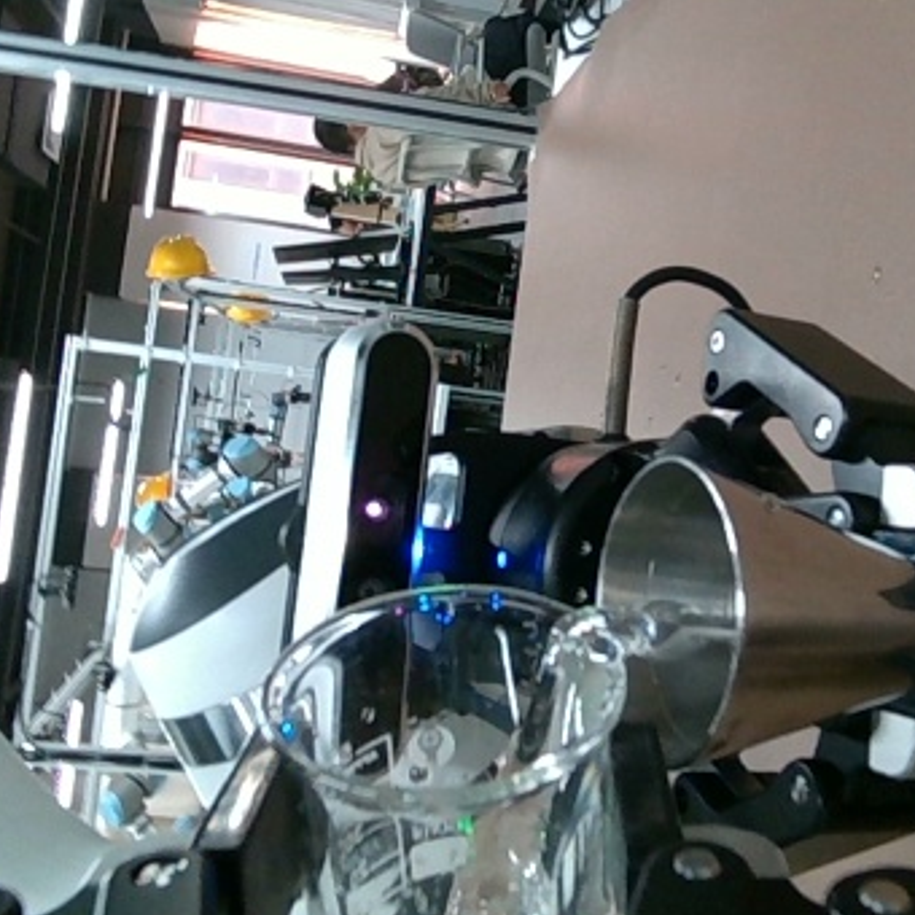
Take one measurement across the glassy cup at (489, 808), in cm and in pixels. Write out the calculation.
Physical size: about 4.0 cm
Edge pixels: (305, 808), (612, 808)
Size in pixels = 612 - 305 = 307 px
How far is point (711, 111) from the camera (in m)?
0.717
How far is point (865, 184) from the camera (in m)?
0.488
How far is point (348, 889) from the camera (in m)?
0.135
